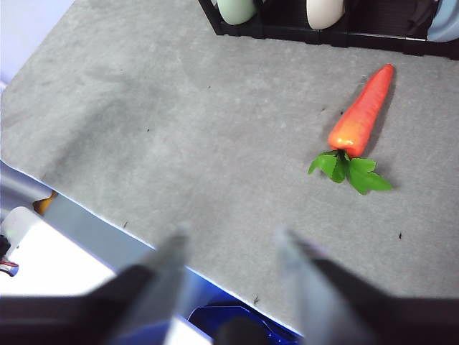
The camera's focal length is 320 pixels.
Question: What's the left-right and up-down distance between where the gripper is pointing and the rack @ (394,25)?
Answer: right by 21.1cm / up by 9.7cm

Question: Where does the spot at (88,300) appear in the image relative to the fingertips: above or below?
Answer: below

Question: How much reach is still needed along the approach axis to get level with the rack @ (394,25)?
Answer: approx. 35.3cm

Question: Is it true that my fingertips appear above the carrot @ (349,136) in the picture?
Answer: no

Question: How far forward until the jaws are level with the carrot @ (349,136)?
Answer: approx. 22.8cm

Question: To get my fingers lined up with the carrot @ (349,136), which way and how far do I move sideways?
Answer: right by 12.5cm

